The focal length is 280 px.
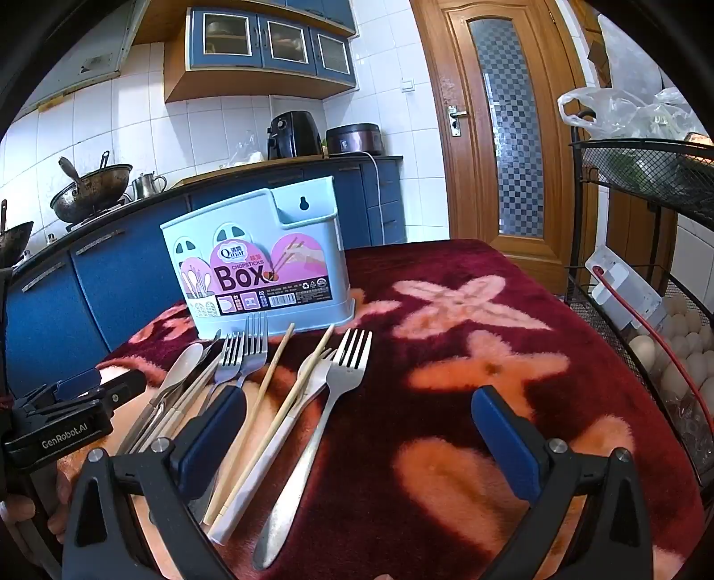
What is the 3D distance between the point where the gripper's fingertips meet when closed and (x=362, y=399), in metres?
0.04

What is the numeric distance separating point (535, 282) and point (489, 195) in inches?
47.83

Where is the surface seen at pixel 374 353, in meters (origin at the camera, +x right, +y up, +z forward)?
(0.013, -0.033, 0.207)

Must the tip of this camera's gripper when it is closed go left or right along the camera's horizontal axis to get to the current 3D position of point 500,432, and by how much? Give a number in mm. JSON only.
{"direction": "right", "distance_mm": 50}

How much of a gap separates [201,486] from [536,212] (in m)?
1.57

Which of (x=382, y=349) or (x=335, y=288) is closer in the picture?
(x=382, y=349)

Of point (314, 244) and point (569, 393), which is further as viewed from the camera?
point (314, 244)

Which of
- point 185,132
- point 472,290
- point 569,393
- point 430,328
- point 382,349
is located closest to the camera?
point 569,393

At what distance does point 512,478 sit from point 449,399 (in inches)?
3.23

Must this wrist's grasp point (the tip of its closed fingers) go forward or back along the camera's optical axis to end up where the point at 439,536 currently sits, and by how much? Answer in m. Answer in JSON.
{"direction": "back", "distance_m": 0.049}

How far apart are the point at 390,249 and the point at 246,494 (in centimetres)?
43.4

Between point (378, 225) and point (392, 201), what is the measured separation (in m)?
0.20

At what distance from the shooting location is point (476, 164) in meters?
1.19

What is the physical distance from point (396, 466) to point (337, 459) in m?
0.03

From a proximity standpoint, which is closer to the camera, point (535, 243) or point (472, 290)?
point (472, 290)

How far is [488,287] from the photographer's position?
28.9 centimetres

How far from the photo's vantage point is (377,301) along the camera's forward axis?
0.986 feet

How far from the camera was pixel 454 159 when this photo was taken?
1.24m

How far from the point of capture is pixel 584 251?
105.0 centimetres

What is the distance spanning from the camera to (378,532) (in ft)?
0.28

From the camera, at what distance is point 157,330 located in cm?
32.5

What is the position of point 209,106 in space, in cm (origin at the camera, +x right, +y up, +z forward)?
(-74.7, 102.2, 94.1)

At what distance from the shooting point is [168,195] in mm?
566

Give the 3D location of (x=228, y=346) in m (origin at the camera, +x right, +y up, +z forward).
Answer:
(-0.126, -0.036, 0.244)

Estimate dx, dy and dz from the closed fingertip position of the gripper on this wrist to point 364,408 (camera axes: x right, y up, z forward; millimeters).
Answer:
(3, -22, 27)

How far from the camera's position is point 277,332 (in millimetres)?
271

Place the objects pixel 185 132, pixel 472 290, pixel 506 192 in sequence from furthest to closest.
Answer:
pixel 506 192
pixel 185 132
pixel 472 290
